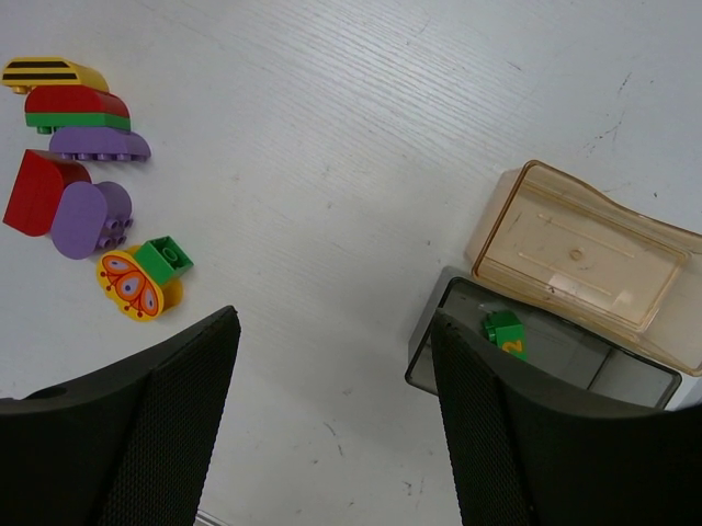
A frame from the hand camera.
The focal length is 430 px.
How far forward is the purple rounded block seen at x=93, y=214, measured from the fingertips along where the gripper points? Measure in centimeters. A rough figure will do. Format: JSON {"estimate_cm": 16}
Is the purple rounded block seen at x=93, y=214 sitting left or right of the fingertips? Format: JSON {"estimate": "left"}
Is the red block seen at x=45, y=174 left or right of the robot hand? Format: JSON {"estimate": "left"}
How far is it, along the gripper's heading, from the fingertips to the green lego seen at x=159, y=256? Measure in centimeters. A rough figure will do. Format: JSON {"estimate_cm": 13}
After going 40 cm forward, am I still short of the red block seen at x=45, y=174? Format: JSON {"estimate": false}
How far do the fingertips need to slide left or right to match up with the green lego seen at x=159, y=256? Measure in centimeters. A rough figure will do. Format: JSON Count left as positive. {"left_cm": 14}
